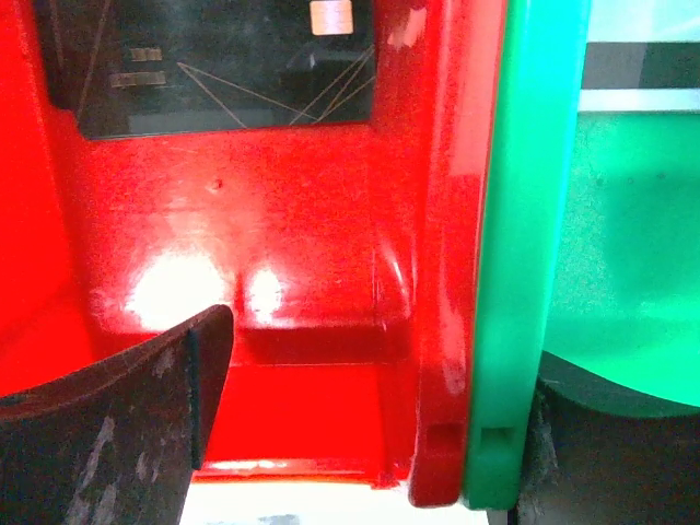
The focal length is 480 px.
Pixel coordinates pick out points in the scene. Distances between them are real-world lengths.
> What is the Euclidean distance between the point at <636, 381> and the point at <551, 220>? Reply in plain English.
As the crow flies, the point at <636, 381> to the point at <551, 220> is 12.6cm.
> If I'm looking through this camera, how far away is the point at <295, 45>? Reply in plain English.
The point at <295, 45> has a depth from the camera of 12.7cm.
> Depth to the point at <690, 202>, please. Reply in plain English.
The distance between the lens and the point at <690, 202> is 14.6cm.
